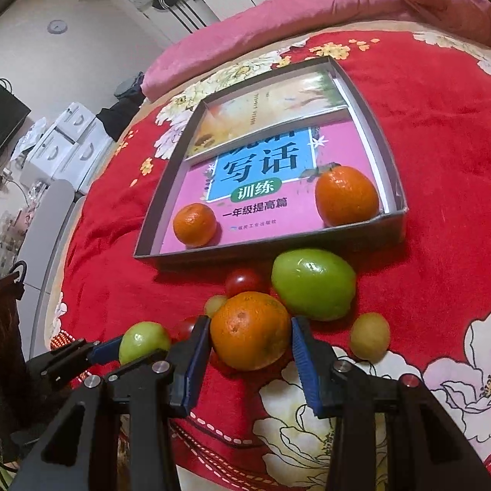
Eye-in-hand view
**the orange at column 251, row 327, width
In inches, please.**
Around 1.6 in

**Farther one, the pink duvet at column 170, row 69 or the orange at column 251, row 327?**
The pink duvet

